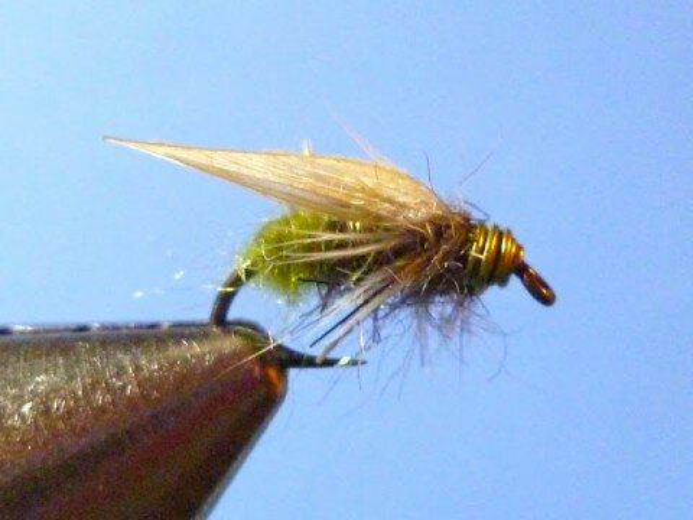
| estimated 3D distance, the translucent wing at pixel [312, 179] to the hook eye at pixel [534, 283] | 1cm |
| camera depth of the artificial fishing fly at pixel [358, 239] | 5cm |
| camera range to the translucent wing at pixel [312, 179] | 5cm |
